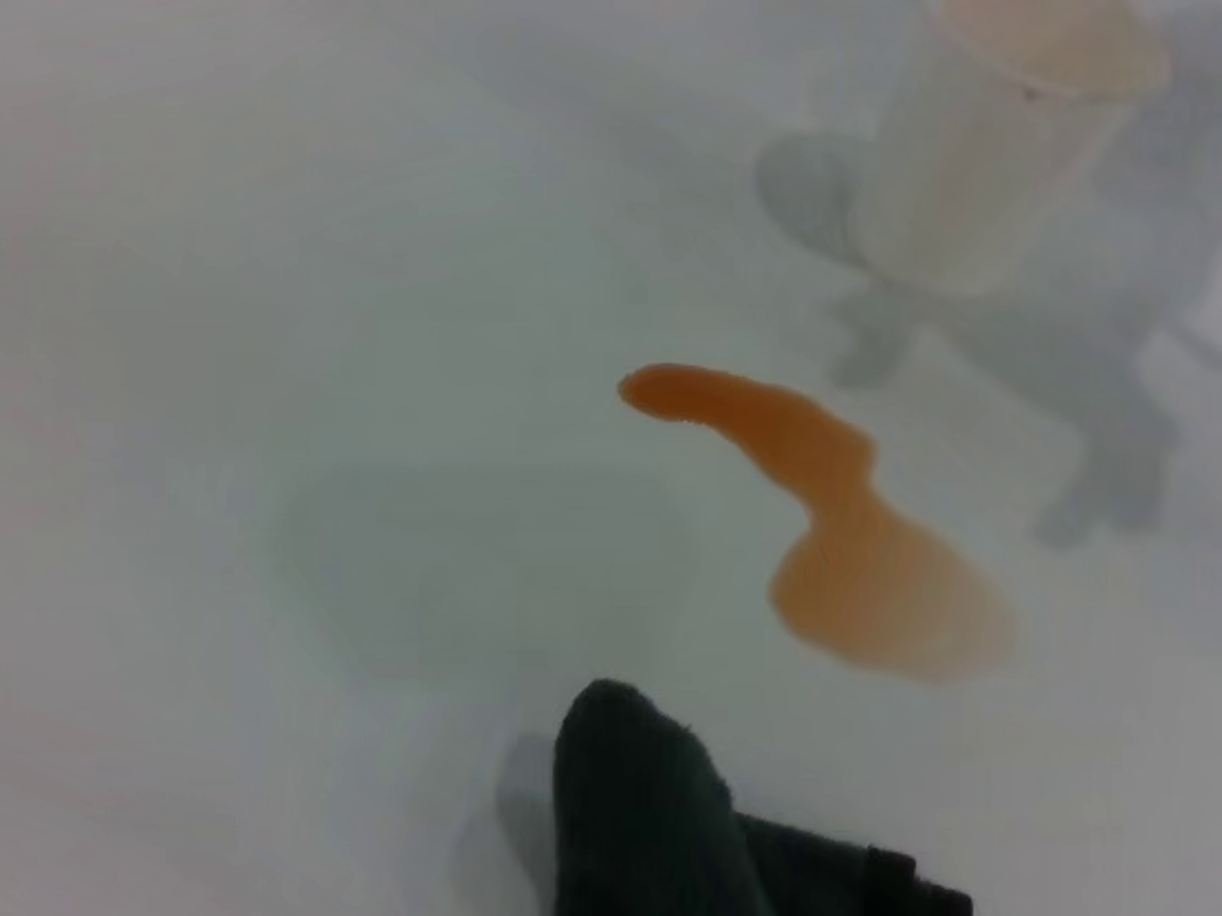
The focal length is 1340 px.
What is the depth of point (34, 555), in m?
0.296
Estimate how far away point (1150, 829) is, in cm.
31.3
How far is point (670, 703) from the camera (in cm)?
30.7
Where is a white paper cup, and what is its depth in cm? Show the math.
Pixel: (1024, 86)
Edge pixels: (914, 64), (1064, 190)
Size in the image = √((1064 - 914)² + (190 - 64)²) = 196 px
True size ≈ 5.5 cm
Depth = focal length · true size / size in the image = 1340 · 5.5 / 196 = 37.6 cm
